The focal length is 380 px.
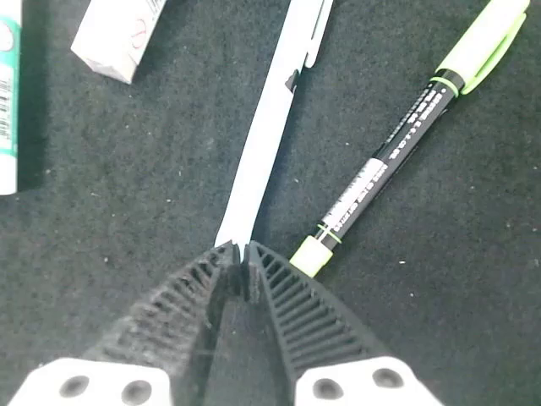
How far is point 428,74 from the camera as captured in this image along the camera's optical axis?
0.461ft

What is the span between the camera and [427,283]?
5.37 inches

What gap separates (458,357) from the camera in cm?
13.4

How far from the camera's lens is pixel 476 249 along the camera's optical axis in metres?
0.136

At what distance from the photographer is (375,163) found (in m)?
0.132

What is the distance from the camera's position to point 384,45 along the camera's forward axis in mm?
141

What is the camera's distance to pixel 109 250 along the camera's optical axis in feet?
0.459

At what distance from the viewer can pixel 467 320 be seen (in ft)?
0.442

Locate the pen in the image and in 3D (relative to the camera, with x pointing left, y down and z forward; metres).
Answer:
[270, 126], at (-0.002, -0.025, 0.135)

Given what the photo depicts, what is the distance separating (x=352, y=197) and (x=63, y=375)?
95 mm

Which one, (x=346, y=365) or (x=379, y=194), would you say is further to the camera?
(x=379, y=194)

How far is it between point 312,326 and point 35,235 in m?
0.109

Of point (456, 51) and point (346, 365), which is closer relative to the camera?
point (346, 365)

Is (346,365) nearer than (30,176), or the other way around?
(346,365)

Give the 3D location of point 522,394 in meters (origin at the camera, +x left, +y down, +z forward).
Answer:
(-0.089, 0.068, 0.132)

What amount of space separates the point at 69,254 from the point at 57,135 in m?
0.044

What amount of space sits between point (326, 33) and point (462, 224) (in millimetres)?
85

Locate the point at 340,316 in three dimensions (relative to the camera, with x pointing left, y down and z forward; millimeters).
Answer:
(-18, 28, 92)
